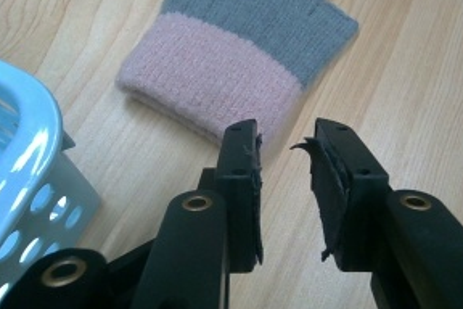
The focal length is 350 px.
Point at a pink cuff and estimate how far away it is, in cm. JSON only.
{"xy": [196, 71], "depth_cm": 16.6}
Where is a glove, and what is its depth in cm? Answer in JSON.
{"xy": [246, 34], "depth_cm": 18.4}
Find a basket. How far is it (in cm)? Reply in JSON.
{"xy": [10, 200], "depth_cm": 7.5}
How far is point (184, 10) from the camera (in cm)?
18.4
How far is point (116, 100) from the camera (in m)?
0.175
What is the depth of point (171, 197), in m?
0.161
